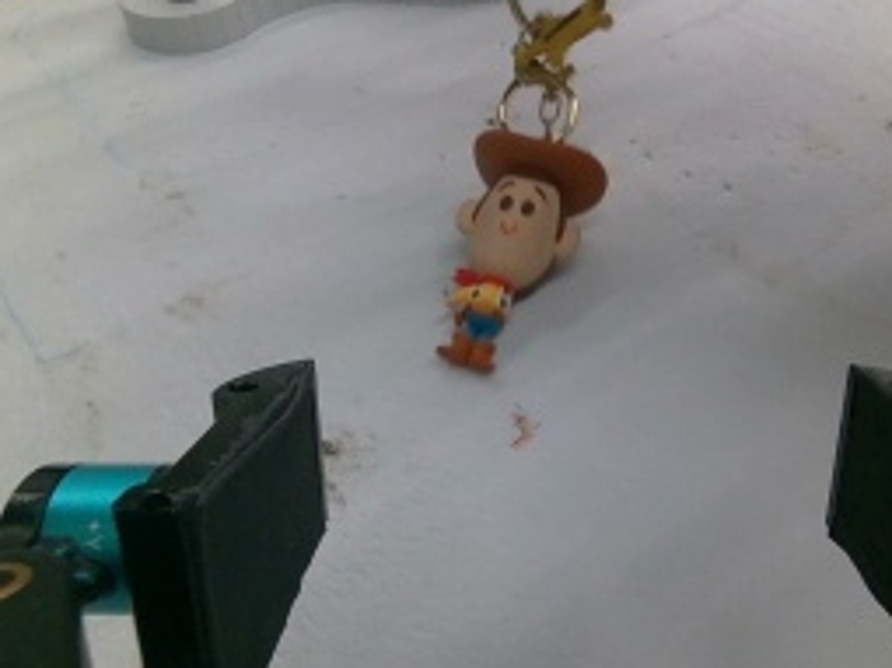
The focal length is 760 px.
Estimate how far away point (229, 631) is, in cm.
7.3
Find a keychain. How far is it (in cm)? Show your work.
Pixel: (543, 173)
Opposite edges: (475, 149), (608, 179)
Span in pixels = √((608 - 475)² + (179 - 149)²) = 136 px
True span ≈ 4.0 cm
Distance from the camera = focal length · true span / span in pixels = 760 · 4.0 / 136 = 22.4 cm
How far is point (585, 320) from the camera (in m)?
0.22
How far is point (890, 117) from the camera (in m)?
0.29
